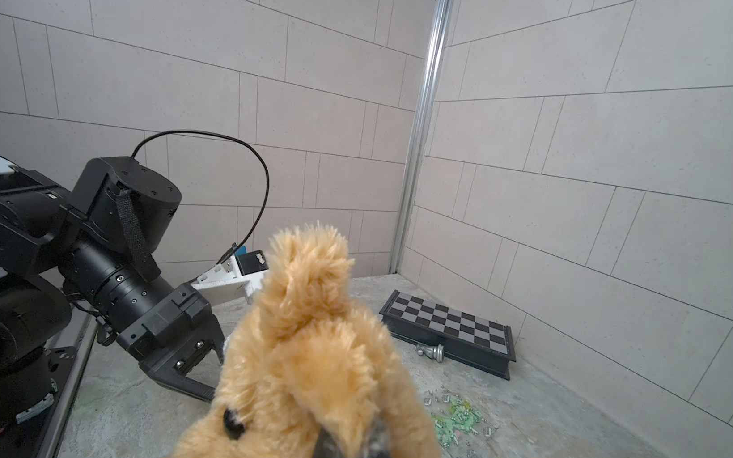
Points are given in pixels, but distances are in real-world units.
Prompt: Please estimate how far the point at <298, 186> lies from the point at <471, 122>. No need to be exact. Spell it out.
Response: Four hundred forty-one millimetres.

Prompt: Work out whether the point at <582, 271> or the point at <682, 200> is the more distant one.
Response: The point at <582, 271>.

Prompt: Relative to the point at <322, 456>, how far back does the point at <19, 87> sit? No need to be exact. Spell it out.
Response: Three hundred ninety-eight millimetres.

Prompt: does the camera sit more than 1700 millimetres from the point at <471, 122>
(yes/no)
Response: No.

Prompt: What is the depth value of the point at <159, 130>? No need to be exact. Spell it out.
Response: Five hundred seventy-four millimetres.

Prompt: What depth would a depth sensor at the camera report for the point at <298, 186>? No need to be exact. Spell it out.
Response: Seven hundred fifty-one millimetres.

